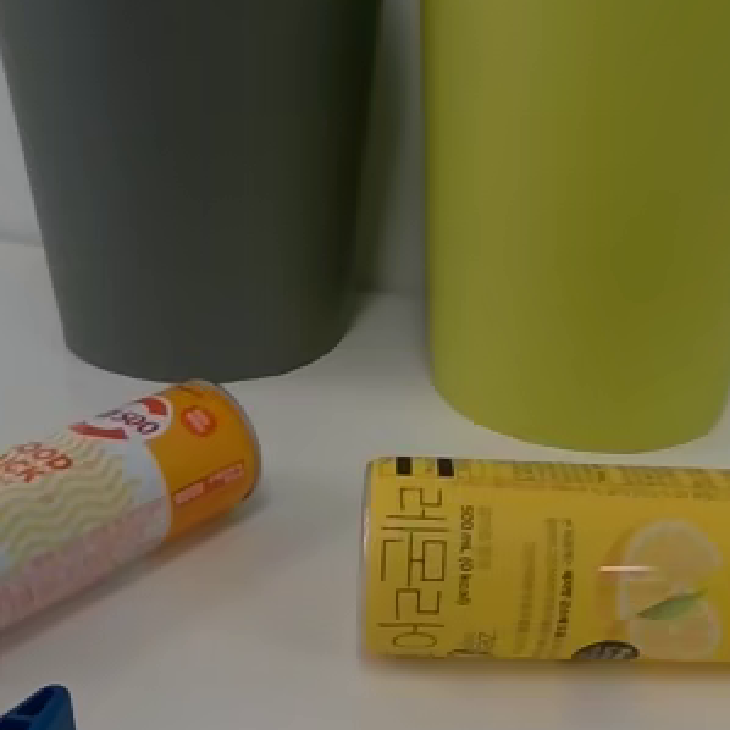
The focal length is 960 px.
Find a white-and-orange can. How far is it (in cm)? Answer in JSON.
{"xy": [50, 516], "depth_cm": 30.3}
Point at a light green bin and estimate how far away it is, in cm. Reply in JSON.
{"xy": [626, 162], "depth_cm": 38.2}
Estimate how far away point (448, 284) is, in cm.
45.9
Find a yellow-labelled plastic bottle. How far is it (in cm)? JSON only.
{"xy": [657, 565], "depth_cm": 29.0}
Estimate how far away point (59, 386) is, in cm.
47.9
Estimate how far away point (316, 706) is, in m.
0.296
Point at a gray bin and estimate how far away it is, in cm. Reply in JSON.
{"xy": [179, 111], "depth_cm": 41.7}
